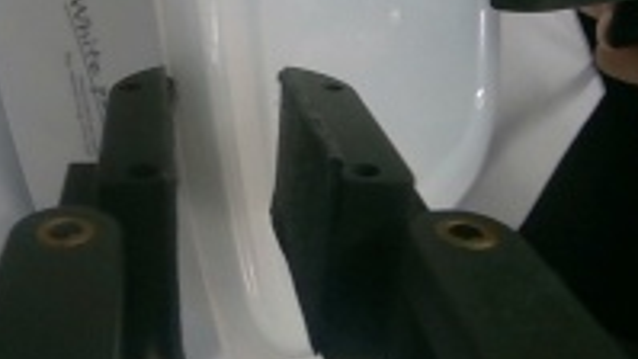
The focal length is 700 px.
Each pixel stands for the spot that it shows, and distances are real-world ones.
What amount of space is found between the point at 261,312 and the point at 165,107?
46 millimetres

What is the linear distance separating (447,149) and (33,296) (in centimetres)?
15.3

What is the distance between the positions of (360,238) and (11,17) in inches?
3.77

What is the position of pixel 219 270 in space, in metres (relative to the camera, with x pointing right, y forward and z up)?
(-0.017, 0.120, -0.016)

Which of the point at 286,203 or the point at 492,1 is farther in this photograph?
the point at 492,1

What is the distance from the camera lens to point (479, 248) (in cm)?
7.6

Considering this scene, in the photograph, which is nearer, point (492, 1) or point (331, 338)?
point (331, 338)

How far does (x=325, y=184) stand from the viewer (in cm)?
8.5

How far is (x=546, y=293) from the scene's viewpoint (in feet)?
0.228

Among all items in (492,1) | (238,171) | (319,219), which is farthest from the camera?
(492,1)

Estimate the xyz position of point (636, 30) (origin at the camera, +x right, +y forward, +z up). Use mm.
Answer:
(95, 233, 46)

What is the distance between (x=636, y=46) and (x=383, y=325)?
18.6cm

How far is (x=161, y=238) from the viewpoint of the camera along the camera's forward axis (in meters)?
0.080

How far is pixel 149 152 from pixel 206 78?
0.024m

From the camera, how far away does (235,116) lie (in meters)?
0.109

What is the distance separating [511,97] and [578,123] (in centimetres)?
10.0

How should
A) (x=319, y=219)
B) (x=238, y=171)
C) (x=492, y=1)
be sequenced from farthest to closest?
(x=492, y=1) > (x=238, y=171) > (x=319, y=219)

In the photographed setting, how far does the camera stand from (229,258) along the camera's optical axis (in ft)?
0.387

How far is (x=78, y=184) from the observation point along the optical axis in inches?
3.41

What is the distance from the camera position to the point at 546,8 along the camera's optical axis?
192 millimetres

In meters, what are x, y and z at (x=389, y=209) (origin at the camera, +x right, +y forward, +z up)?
(0.008, 0.083, -0.003)

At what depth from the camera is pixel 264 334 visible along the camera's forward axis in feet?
0.419
